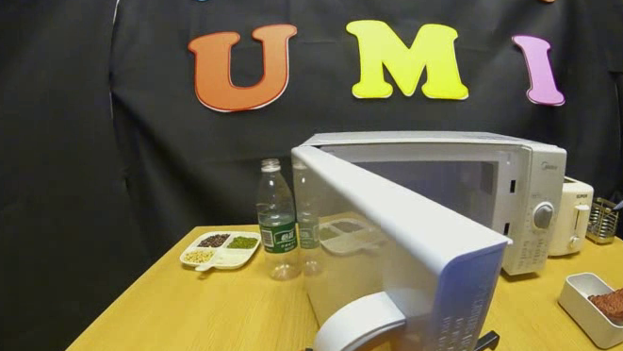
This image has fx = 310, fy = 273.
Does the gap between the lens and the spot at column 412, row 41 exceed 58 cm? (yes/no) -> Yes
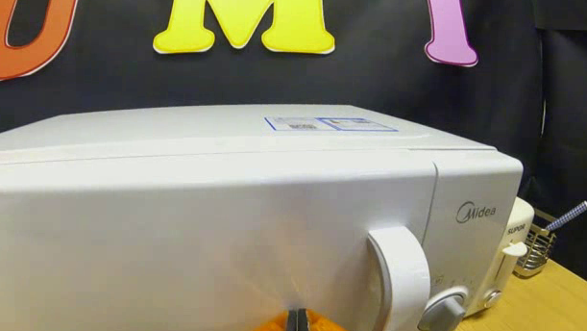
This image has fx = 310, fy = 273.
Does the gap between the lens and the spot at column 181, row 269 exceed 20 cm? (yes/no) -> No
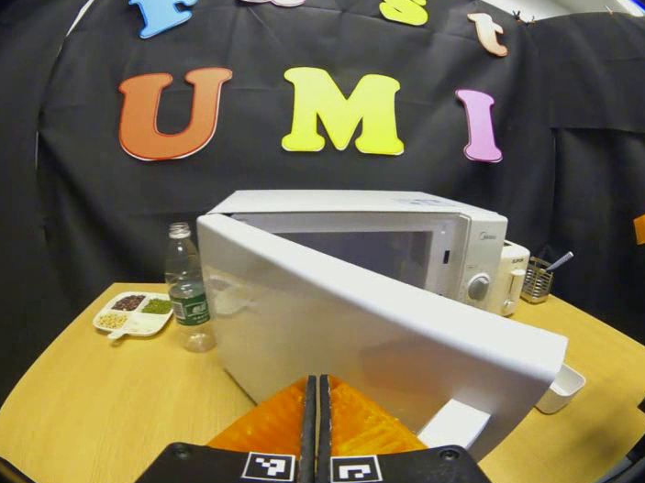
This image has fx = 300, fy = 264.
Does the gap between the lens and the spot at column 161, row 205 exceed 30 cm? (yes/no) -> Yes
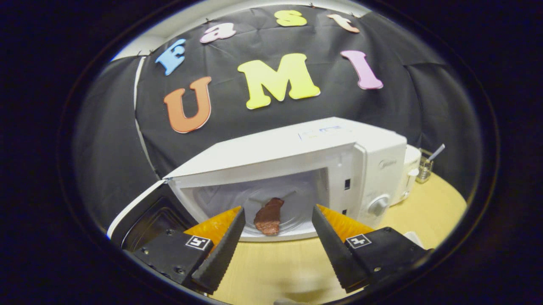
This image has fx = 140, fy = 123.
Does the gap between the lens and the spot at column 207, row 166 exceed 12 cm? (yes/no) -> Yes
